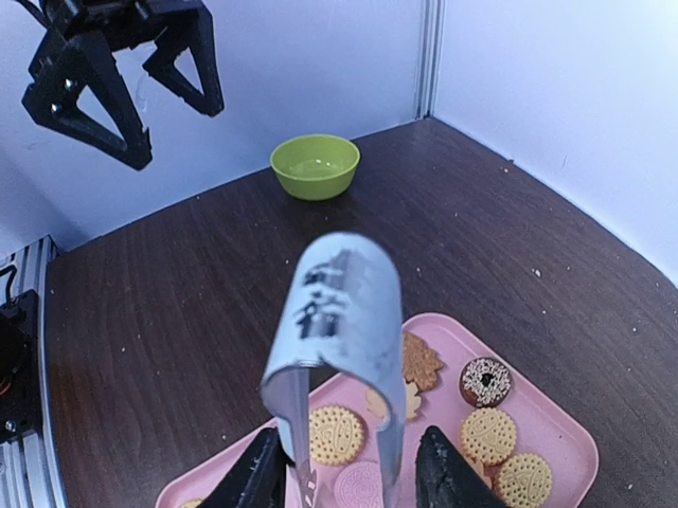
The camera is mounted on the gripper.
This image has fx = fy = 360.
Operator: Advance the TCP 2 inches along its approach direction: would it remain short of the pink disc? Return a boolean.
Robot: True
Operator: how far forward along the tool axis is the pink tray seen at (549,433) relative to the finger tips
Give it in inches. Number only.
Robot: 4
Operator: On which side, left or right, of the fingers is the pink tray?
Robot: right
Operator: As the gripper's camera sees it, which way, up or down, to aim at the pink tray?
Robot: down
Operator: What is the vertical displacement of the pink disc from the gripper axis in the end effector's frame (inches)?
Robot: 6 down
